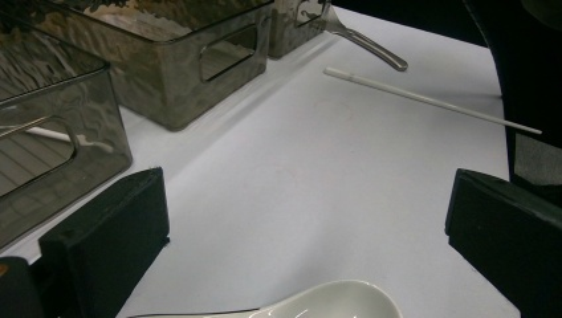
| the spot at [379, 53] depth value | 41.1 cm. |
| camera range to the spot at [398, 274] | 17.5 cm. |
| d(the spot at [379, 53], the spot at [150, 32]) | 31.9 cm. |
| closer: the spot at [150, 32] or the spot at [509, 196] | The spot at [509, 196]. |
